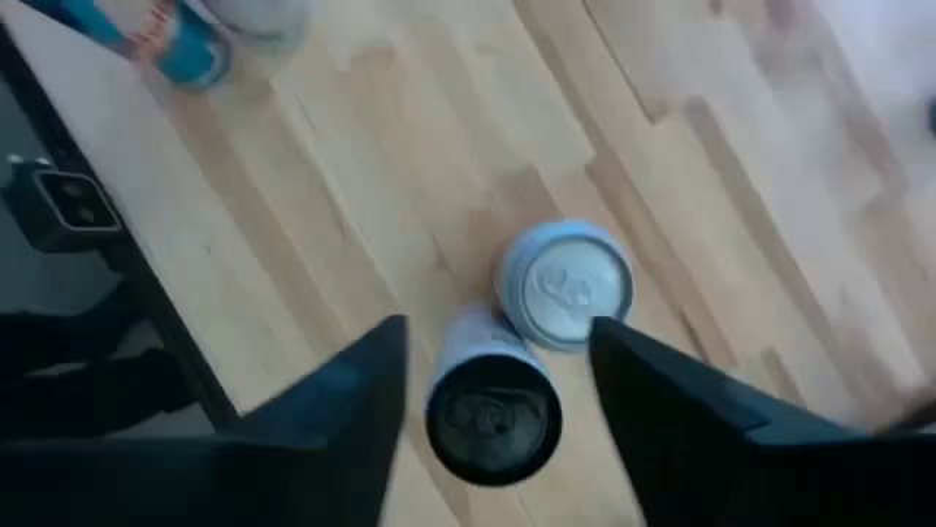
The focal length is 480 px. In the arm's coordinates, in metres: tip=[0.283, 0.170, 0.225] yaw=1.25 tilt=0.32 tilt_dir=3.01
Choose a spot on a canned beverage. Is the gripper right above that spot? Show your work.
Canned beverage: at (563, 283)
Where the gripper would land: (503, 286)
Gap right in the image ≈ 0.028 m
Gap up in the image ≈ 0.003 m
Image right, in the arm's axes = (cos(yaw), sin(yaw)) = (cos(1.25), sin(1.25)) = (0.315, 0.949)
Image up, in the arm's axes = (-sin(yaw), cos(yaw)) = (-0.949, 0.315)
Move = gap right * image right + gap up * image up = 0.028 * (0.315, 0.949) + 0.003 * (-0.949, 0.315) = (0.006, 0.028) m
Goal = tip + move = (0.283, 0.170) + (0.006, 0.028) = (0.289, 0.198) m
Distance to move = sqrt(0.006^2 + 0.028^2) = 0.029 m
Lined up (within 0.02 m)? 0.029 >= 0.02, so no
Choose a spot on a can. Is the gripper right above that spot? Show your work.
Can: at (151, 30)
Where the gripper would land: (503, 286)
Gap right in the image ≈ -0.190 m
Gap up in the image ≈ 0.135 m
Image right, in the arm's axes = (cos(yaw), sin(yaw)) = (cos(1.25), sin(1.25)) = (0.315, 0.949)
Image up, in the arm's axes = (-sin(yaw), cos(yaw)) = (-0.949, 0.315)
Move = gap right * image right + gap up * image up = -0.190 * (0.315, 0.949) + 0.135 * (-0.949, 0.315) = (-0.188, -0.138) m
Goal = tip + move = (0.283, 0.170) + (-0.188, -0.138) = (0.095, 0.032) m
Distance to move = sqrt((-0.188)^2 + (-0.138)^2) = 0.233 m
Lined up (within 0.02 m)? 0.233 >= 0.02, so no
